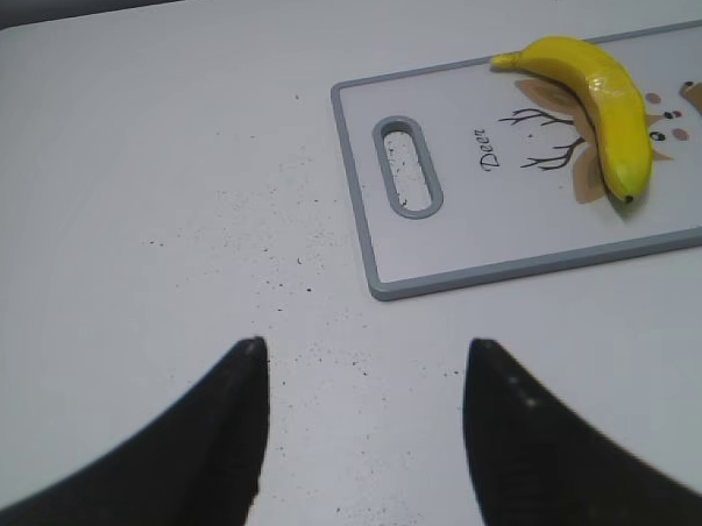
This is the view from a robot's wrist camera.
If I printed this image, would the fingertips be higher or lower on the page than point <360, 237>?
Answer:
The fingertips are lower in the image.
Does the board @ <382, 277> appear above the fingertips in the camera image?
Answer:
Yes.
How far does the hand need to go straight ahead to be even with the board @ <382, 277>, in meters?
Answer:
Looks like 0.238 m.
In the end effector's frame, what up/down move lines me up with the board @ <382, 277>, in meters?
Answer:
Move 0.088 m down.
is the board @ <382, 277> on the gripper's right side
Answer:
Yes.
